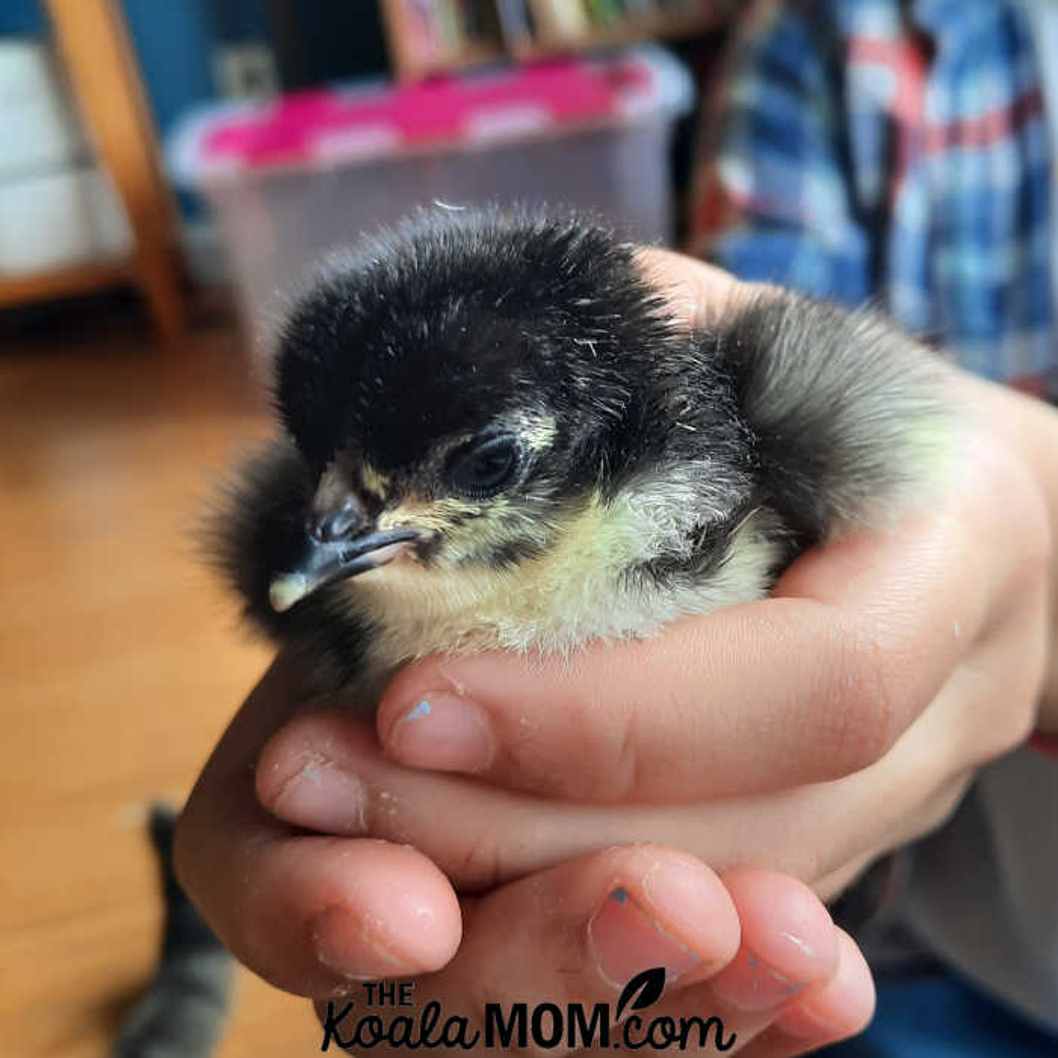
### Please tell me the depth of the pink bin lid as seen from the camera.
Approx. 1.45 m

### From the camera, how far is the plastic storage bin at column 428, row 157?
Approx. 1.42 m

